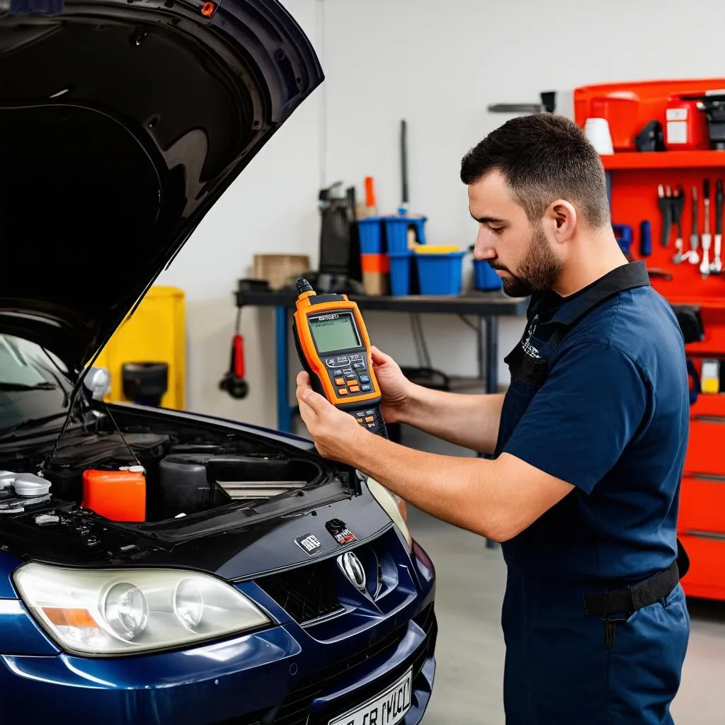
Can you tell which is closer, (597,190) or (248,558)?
(597,190)

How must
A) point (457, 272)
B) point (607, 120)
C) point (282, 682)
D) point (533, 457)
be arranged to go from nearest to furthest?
point (533, 457), point (282, 682), point (607, 120), point (457, 272)

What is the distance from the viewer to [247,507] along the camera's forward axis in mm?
1954

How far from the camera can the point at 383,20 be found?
512cm

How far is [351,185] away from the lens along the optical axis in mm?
5301

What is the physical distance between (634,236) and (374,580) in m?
2.32

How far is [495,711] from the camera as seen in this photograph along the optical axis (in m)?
2.66

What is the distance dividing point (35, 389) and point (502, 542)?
4.86 ft

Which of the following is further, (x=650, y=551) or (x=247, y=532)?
(x=247, y=532)

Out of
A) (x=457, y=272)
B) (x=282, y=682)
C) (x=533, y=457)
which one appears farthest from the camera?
(x=457, y=272)

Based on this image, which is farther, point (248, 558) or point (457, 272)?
point (457, 272)

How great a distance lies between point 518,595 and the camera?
5.33 feet

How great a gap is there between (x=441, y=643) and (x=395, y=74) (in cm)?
320

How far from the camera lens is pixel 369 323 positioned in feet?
17.5

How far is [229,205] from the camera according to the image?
551 centimetres

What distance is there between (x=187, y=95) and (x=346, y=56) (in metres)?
3.63

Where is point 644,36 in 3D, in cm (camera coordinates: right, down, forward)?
(134, -155, 454)

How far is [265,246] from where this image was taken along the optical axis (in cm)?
552

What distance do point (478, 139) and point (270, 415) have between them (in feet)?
6.56

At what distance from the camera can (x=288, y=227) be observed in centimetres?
547

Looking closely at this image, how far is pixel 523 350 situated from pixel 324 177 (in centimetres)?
394

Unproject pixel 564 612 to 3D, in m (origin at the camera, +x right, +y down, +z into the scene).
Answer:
(0.32, 0.39, 1.51)

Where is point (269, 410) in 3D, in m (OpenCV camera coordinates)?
(-0.55, 0.28, 5.66)
